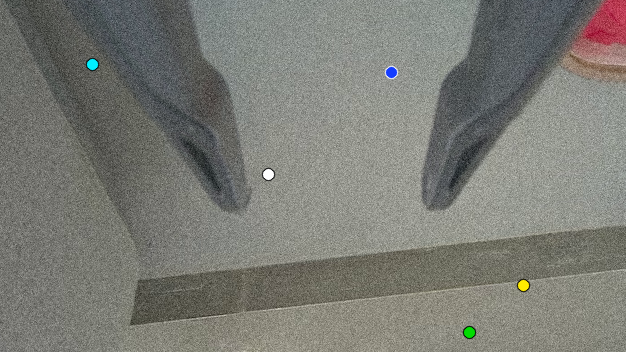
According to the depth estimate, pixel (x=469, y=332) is 0.598 m from the camera.
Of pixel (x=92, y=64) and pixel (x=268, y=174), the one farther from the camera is pixel (x=268, y=174).
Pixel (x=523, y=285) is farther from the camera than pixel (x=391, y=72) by 0.101 m.
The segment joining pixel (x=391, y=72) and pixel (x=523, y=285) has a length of 0.325 m.
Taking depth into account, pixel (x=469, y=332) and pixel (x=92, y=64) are 0.557 m apart.
